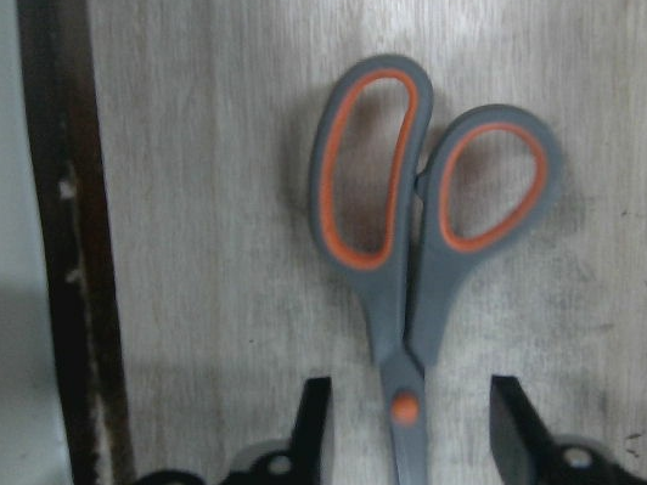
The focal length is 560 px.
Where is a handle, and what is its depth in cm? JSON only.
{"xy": [375, 275], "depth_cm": 18.9}
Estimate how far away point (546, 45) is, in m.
0.184
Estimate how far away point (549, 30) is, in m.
0.184
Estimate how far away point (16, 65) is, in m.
0.106
